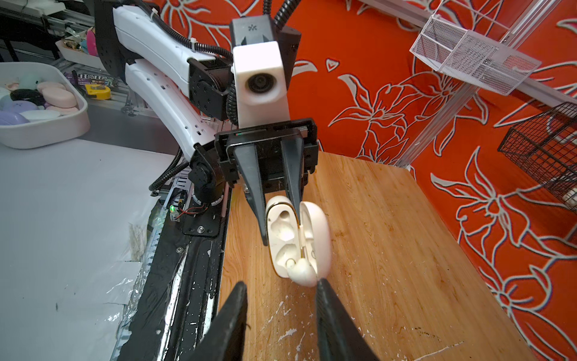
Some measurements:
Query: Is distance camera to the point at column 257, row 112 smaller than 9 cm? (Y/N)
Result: N.
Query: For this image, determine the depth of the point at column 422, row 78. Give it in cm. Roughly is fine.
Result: ~67 cm.
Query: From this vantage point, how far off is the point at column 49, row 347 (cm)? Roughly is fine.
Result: ~26 cm.
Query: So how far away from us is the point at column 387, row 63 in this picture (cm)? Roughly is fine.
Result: ~63 cm.
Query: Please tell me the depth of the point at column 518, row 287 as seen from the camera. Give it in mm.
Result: ~523 mm.
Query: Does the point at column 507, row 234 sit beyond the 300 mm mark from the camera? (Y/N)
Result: Y.
